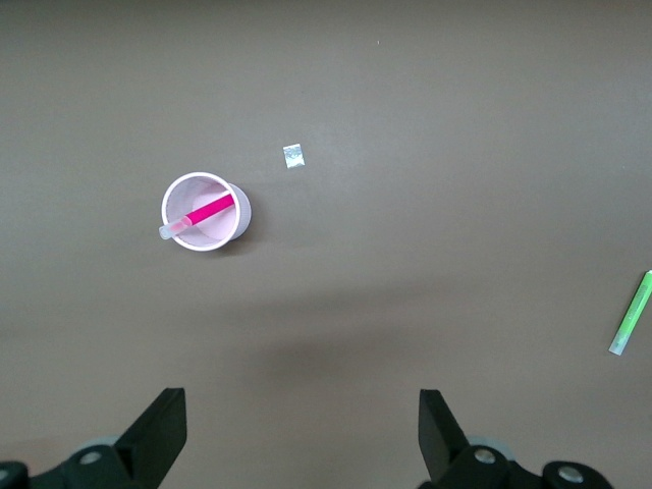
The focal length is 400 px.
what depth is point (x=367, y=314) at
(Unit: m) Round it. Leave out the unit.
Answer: 0.56
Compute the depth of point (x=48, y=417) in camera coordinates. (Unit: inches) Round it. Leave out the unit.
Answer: 22
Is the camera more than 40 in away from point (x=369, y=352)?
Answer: no
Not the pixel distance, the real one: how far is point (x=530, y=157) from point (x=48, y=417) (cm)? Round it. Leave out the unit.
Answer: 78
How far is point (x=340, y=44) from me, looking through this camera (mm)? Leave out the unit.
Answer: 525
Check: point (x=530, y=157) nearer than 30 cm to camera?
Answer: no
